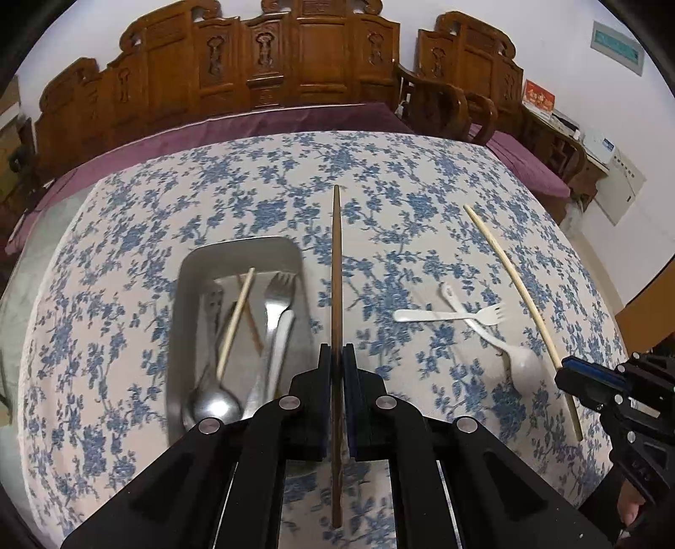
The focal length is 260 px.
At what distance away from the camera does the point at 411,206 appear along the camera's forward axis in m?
0.374

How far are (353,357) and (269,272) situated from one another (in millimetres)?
198

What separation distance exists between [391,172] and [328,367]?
415mm

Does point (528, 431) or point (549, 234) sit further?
point (549, 234)

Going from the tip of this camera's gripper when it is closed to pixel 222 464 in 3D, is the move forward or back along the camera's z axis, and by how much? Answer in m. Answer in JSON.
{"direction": "back", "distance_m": 0.075}

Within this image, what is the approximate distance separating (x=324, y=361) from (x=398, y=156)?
0.481 m

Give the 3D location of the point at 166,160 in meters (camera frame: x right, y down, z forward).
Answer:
(-0.382, -0.284, 0.437)

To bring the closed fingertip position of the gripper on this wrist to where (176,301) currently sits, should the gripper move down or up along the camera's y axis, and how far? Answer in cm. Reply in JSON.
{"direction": "up", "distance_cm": 2.2}

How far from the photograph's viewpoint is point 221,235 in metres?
0.316

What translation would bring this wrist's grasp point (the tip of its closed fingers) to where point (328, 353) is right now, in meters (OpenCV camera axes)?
(-0.003, -0.005, -0.017)

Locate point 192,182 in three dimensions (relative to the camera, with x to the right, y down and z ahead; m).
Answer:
(-0.259, -0.188, 0.386)

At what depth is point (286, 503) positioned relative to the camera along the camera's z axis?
0.159 m

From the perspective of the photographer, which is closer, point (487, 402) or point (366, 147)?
point (487, 402)

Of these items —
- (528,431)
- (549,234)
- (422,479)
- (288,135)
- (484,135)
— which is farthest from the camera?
(484,135)

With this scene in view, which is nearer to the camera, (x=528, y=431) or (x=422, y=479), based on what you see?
(x=422, y=479)

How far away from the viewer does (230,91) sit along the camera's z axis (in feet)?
2.676

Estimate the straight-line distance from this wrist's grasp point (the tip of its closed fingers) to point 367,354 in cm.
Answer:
12.0

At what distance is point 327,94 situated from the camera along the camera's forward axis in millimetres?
914

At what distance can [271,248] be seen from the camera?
0.255 meters

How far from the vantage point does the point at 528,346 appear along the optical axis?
25.3 cm

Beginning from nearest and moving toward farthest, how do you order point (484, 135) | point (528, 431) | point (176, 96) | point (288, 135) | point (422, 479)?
point (422, 479) < point (528, 431) < point (288, 135) < point (484, 135) < point (176, 96)

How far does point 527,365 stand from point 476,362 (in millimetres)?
65

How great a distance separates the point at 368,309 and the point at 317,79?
1.106 meters

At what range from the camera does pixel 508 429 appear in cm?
19.8

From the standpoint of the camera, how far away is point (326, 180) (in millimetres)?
395

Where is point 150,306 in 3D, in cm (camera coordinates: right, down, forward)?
(-22.1, 2.2, 25.0)

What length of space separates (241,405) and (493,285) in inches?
12.84
